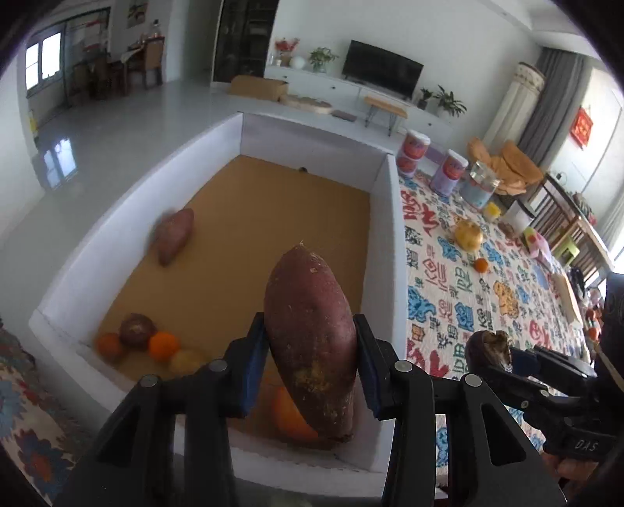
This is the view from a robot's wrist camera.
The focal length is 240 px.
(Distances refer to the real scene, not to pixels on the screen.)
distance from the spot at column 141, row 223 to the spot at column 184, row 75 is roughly 163.8in
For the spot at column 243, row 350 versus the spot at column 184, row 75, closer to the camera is the spot at column 243, row 350.
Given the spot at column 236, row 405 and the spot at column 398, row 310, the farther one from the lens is the spot at column 398, row 310.
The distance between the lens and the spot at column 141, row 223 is 9.3in.
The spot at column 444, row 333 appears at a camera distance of 11.6in.
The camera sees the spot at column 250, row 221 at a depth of 13.3in.
